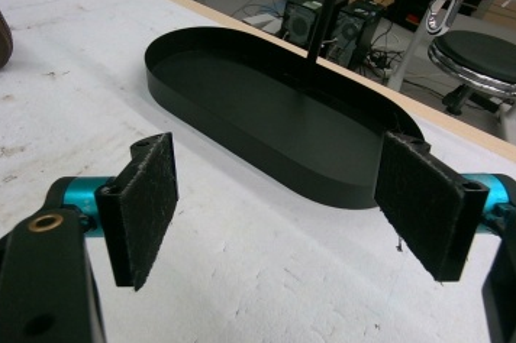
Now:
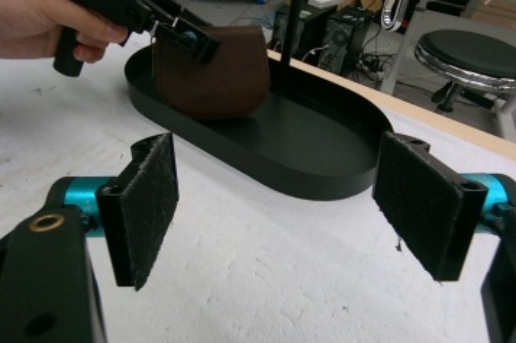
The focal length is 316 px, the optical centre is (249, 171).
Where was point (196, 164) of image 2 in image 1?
[219, 163]
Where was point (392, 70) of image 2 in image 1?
[399, 67]
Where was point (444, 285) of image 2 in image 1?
[476, 306]
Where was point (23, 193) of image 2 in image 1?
[40, 186]
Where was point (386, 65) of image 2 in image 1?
[393, 62]
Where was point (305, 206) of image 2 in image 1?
[332, 214]
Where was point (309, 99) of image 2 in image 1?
[333, 99]
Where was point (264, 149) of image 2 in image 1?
[289, 151]
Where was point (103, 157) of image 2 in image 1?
[122, 150]
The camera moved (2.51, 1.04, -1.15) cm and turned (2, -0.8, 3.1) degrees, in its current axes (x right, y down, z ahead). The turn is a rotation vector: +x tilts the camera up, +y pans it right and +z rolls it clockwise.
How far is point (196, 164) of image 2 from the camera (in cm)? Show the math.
In image 1: (219, 163)
Lens distortion: small
Without the rotation = (219, 163) rotated by (-2, 0.8, -3.1) degrees = (223, 176)
Parallax in x = 223 - 196 = 27 px
Pixels from centre = 223 - 249 = -26 px
Depth = (focal length * move right - pixels from centre * move ahead) / parallax = (316 * 2.51 - (-26) * (-1.15)) / 27 = (793.16 - 29.9) / 27 = 763.26 / 27 = 28.3 cm
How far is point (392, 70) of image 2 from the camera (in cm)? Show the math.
In image 1: (399, 67)
Lens distortion: small
Without the rotation = (399, 67) rotated by (-2, 0.8, -3.1) degrees = (397, 70)
Parallax in x = 397 - 392 = 5 px, too small to triangulate
Depth by eye ≈ 162.4 cm
